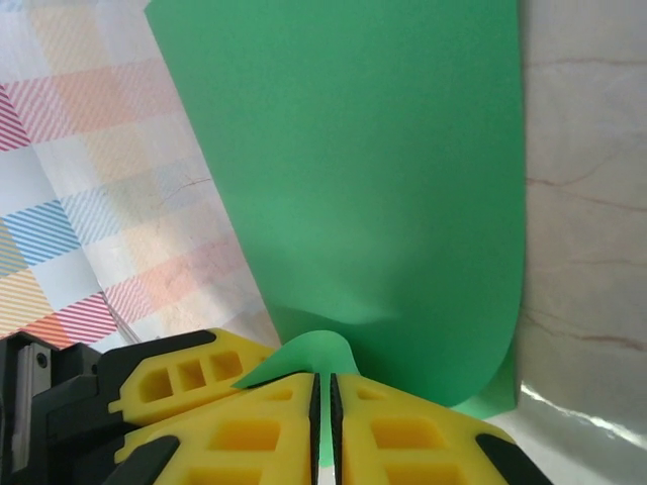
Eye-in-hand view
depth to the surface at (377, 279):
0.099 m
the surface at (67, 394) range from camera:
0.125 m
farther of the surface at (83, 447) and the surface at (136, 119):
The surface at (136, 119)
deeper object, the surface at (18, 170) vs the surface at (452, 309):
The surface at (18, 170)
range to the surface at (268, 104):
0.101 m
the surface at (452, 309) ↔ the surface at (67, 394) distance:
0.121 m
